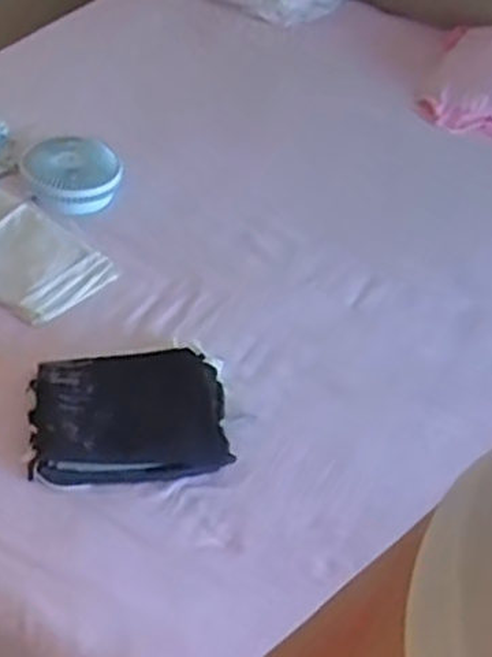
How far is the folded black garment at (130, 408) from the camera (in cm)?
116.7
